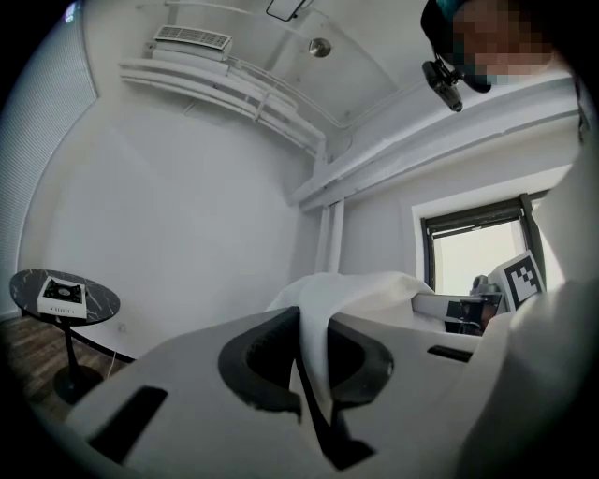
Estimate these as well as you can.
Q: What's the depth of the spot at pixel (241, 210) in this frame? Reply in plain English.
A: Looking through the camera, the spot at pixel (241, 210) is about 138.4 centimeters away.
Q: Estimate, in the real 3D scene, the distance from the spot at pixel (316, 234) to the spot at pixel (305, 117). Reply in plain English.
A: Between the spot at pixel (316, 234) and the spot at pixel (305, 117), the distance is 172.2 centimeters.
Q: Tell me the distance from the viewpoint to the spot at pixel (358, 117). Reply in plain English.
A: From the viewpoint of this photo, the spot at pixel (358, 117) is 144.9 centimeters away.
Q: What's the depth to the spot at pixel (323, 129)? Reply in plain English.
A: The range from the camera to the spot at pixel (323, 129) is 180.3 centimeters.
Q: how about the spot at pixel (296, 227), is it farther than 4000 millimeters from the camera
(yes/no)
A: no
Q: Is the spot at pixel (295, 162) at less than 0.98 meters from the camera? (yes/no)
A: no
